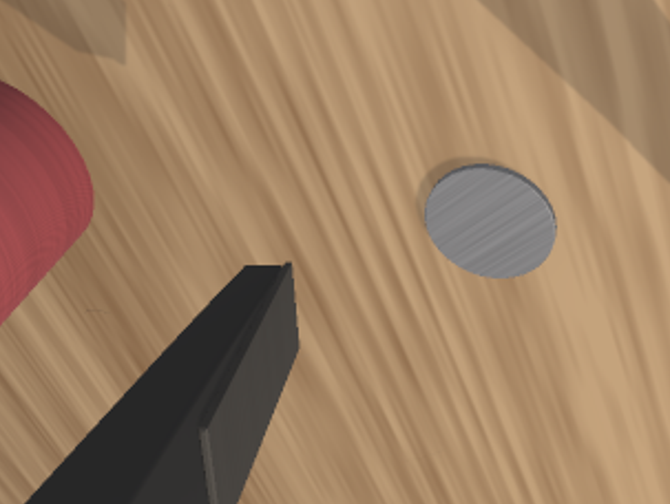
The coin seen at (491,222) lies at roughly 14.8 centimeters from the camera.
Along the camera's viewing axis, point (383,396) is 19.3 centimeters out.
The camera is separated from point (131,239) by 19.2 centimeters.
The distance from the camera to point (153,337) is 21.1 centimeters.
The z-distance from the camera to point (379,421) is 19.9 centimeters.
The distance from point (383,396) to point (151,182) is 7.1 centimeters.
